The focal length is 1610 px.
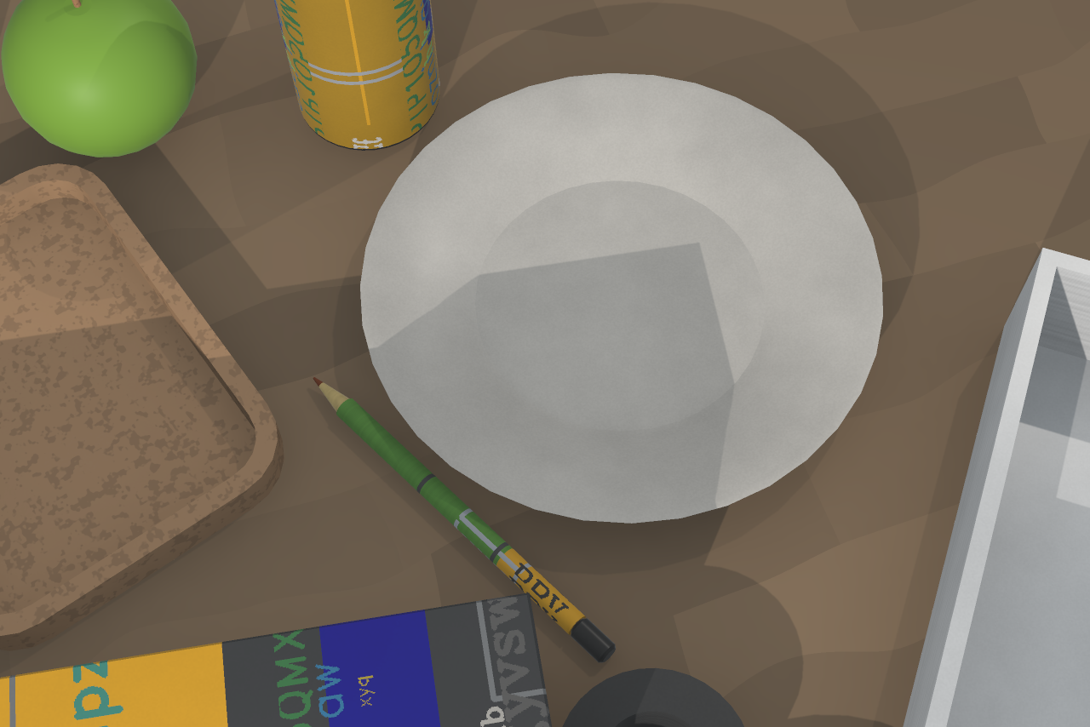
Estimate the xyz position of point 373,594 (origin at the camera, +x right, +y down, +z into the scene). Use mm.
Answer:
(-55, 74, 514)

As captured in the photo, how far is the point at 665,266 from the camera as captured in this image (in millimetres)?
566

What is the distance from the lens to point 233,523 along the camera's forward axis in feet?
1.725

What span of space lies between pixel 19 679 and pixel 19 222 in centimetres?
20.4

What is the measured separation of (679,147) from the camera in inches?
22.91

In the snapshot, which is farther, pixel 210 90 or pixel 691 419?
pixel 210 90

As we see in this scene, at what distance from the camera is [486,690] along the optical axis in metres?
0.431

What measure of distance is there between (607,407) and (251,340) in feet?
0.414

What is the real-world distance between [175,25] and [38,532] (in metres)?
0.182

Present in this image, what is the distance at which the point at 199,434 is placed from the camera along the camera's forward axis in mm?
538

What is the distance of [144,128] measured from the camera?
565mm

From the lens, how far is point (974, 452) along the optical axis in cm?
52.8

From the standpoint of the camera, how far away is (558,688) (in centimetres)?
49.9

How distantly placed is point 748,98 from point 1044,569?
0.207m

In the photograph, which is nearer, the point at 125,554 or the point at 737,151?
the point at 125,554

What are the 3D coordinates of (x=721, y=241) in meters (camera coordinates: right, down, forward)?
(0.063, -0.043, 0.570)

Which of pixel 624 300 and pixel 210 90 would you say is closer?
pixel 624 300
